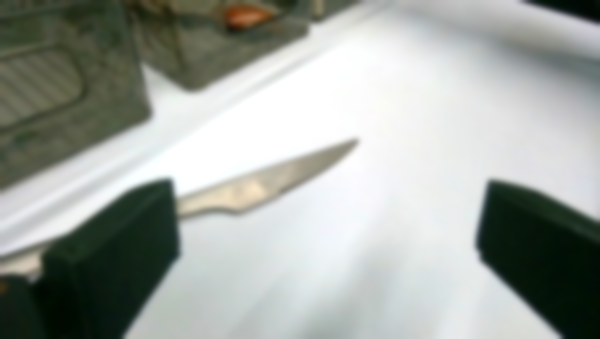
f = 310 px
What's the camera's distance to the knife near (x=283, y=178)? Roughly 18.5 cm from the viewpoint.
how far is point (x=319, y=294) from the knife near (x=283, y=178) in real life Just about 7.0 cm.
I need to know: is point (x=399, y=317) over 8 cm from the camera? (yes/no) Yes
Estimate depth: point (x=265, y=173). Approximately 18.6 cm.
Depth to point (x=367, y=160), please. 20.4 cm, roughly.
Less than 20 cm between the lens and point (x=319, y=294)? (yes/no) Yes
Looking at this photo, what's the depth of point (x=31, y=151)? The camera is 15.6 cm from point (x=31, y=151).
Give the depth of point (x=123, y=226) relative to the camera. I'd say 6.3 cm.
